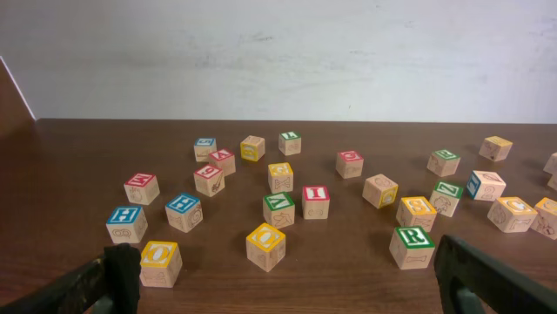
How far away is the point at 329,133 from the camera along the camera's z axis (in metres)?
0.575

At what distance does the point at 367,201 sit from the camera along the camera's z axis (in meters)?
0.389

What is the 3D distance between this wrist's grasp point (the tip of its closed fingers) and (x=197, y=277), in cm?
22.3

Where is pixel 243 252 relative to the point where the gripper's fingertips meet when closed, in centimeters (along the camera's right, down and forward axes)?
(-3.9, 7.1, 21.8)

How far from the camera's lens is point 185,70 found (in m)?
0.577

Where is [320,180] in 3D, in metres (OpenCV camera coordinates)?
(0.063, 0.035, 0.431)

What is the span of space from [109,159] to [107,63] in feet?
0.720

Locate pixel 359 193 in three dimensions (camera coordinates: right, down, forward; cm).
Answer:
(11.5, 5.1, 40.5)

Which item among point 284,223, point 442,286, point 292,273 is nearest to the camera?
point 442,286

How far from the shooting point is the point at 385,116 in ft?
2.048

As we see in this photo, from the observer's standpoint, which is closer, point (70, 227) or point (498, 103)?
point (70, 227)

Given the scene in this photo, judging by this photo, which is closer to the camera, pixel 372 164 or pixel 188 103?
pixel 372 164

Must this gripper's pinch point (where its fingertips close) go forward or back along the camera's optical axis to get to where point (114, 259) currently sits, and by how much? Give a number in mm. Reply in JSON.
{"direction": "back", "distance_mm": 17}

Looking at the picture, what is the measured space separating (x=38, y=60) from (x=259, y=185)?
21.38 inches

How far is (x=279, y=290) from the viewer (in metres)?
0.274

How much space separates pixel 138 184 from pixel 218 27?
33.3 cm

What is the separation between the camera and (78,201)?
15.22 inches

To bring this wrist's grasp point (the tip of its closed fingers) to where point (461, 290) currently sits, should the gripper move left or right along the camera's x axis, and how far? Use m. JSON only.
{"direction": "right", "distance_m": 0.052}

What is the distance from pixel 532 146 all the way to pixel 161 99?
74.8cm

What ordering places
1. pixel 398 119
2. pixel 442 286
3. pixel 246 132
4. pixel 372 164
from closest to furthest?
pixel 442 286, pixel 372 164, pixel 246 132, pixel 398 119

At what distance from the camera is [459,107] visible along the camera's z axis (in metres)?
0.612

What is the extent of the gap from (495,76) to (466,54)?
85 millimetres

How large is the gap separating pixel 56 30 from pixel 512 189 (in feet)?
2.755

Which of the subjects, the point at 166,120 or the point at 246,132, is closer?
the point at 246,132

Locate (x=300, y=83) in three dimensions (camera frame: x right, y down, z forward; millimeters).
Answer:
(44, -154, 587)

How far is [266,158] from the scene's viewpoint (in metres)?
0.489

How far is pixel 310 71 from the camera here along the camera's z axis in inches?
22.65
